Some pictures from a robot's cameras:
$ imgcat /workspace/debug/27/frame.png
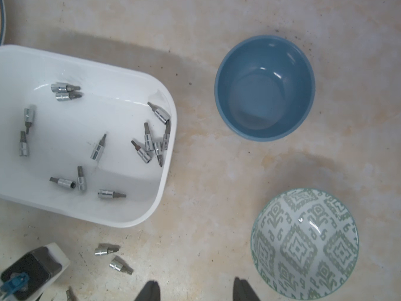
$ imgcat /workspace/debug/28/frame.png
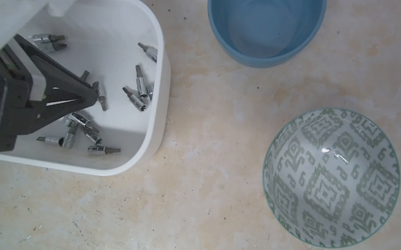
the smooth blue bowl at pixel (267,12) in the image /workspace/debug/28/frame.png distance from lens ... 0.254 m
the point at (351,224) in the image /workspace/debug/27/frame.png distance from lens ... 0.216 m
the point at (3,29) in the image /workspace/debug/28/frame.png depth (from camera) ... 0.156 m
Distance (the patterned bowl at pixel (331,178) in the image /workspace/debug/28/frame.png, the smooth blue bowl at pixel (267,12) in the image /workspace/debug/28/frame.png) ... 0.192 m
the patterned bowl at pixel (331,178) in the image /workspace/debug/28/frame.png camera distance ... 0.210 m
